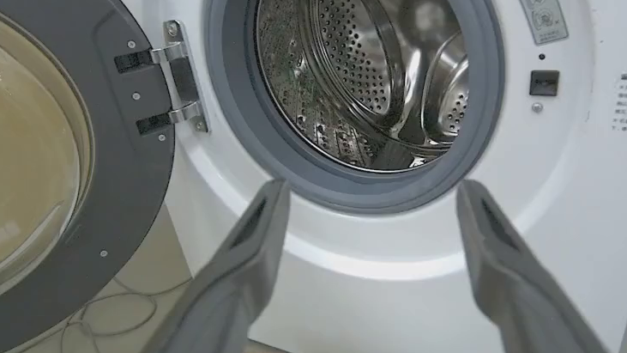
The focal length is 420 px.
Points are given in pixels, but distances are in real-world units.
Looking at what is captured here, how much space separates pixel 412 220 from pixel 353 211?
74 mm

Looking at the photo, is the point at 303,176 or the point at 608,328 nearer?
the point at 608,328

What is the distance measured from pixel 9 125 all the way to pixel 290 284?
1.196 ft

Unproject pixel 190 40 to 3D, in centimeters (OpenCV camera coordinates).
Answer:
(-14.3, -16.0, 51.2)

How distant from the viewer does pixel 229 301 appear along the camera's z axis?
3.04 inches

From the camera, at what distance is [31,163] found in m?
0.445

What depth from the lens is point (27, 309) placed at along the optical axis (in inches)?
19.77

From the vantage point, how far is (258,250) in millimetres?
88

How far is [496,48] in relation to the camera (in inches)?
13.32

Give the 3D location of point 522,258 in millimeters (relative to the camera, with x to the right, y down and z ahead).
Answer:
(42, 16, 80)

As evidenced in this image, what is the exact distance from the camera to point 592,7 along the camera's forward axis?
276 mm

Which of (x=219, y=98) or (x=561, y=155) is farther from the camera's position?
(x=219, y=98)

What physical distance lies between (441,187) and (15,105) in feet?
1.374

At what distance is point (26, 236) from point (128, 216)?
10.1 centimetres

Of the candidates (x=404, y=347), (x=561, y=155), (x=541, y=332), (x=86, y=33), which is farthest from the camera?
(x=404, y=347)

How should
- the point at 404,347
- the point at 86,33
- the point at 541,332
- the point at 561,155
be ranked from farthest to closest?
the point at 404,347 → the point at 86,33 → the point at 561,155 → the point at 541,332

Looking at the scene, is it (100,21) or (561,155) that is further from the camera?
(100,21)

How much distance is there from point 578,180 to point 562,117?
5.6cm

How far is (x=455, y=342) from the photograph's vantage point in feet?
1.626

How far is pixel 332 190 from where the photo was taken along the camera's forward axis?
1.688 ft

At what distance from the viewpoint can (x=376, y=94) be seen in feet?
2.713

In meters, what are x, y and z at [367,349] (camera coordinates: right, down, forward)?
(0.076, 0.240, 0.584)

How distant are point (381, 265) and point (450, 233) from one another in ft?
0.345
